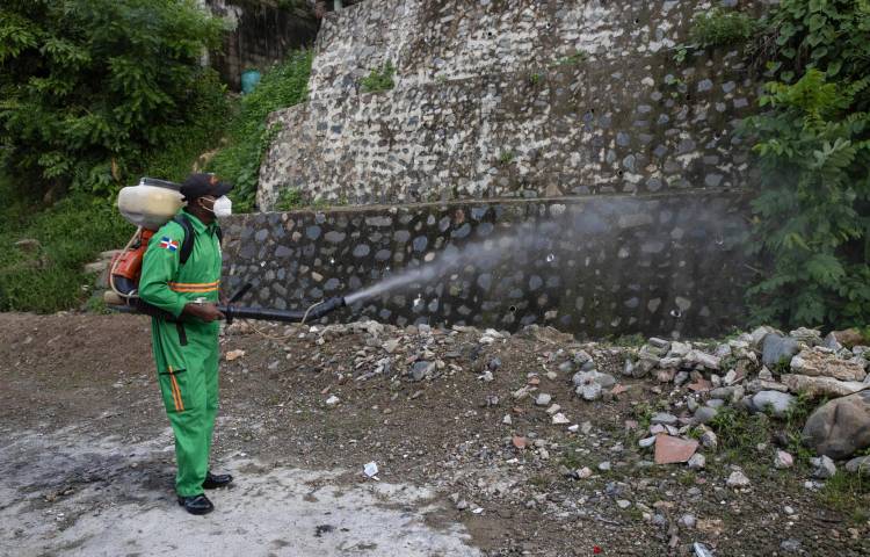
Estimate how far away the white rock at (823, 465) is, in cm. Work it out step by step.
Edges: (812, 467), (836, 467)
Real size: about 12.1 cm
Size in the image = 836 - 812 = 24 px
Focal length: about 630 px
Distance = focal length * real size / size in the image = 630 * 12.1 / 24 = 317.6 cm
